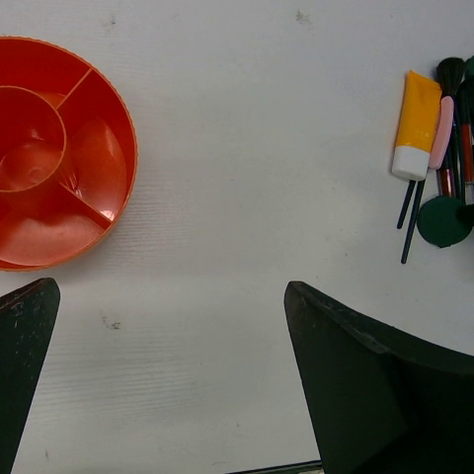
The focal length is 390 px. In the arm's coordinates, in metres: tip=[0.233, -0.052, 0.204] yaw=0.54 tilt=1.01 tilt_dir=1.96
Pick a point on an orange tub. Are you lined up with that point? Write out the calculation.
Orange tub: at (10, 147)
Where the gripper would land, going straight down: (130, 286)
Error right in the image ~ -0.094 m
Error up in the image ~ 0.100 m
Image right, in the arm's axes = (cos(yaw), sin(yaw)) = (cos(0.54), sin(0.54)) = (0.858, 0.514)
Image up, in the arm's axes = (-sin(yaw), cos(yaw)) = (-0.514, 0.858)
Move = error right * image right + error up * image up = -0.094 * (0.858, 0.514) + 0.100 * (-0.514, 0.858) = (-0.132, 0.037) m
Target = tip + move = (0.233, -0.052) + (-0.132, 0.037) = (0.101, -0.015) m
Distance to move = sqrt((-0.132)**2 + 0.037**2) = 0.137 m
Lined up (within 0.02 m)? 0.137 >= 0.02, so no
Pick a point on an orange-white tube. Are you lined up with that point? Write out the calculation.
Orange-white tube: at (423, 93)
Where the gripper would land, going straight down: (130, 286)
Error right in the image ~ 0.299 m
Error up in the image ~ 0.200 m
Image right, in the arm's axes = (cos(yaw), sin(yaw)) = (cos(0.54), sin(0.54)) = (0.858, 0.514)
Image up, in the arm's axes = (-sin(yaw), cos(yaw)) = (-0.514, 0.858)
Move = error right * image right + error up * image up = 0.299 * (0.858, 0.514) + 0.200 * (-0.514, 0.858) = (0.154, 0.325) m
Target = tip + move = (0.233, -0.052) + (0.154, 0.325) = (0.387, 0.273) m
Distance to move = sqrt(0.154**2 + 0.325**2) = 0.360 m
Lined up (within 0.02 m)? 0.360 >= 0.02, so no
